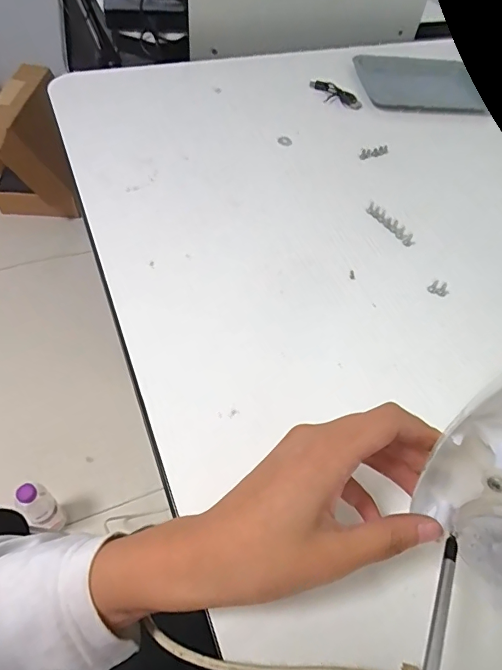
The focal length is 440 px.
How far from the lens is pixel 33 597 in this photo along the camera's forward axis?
209 mm

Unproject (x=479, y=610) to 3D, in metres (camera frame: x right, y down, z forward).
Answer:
(0.123, 0.148, 0.234)

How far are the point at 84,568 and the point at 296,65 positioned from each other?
24.39 inches

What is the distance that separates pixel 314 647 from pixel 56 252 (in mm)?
1391

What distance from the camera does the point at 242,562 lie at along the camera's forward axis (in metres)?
0.188

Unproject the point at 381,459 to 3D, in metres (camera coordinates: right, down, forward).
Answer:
(0.072, 0.069, 0.240)

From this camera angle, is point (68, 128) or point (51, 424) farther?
point (51, 424)

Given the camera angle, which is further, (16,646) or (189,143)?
(189,143)

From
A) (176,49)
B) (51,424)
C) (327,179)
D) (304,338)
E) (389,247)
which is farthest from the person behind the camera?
(51,424)

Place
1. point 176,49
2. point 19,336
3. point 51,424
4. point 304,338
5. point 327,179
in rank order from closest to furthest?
point 304,338
point 327,179
point 176,49
point 19,336
point 51,424

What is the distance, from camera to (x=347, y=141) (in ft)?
1.595

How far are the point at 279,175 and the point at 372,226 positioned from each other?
107 millimetres

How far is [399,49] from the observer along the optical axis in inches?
25.12

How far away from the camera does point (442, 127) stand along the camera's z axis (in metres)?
0.521

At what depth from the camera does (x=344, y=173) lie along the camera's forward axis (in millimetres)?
454

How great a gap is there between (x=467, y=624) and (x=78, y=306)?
4.839 ft

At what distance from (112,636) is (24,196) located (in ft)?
4.645

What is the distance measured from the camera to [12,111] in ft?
3.988

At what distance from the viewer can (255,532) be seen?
0.622 feet

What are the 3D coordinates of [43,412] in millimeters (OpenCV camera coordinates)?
(-794, 296, 1662)

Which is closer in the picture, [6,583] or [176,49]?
[6,583]

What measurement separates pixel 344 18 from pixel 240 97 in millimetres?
298

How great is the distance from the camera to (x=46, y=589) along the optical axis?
0.685 ft
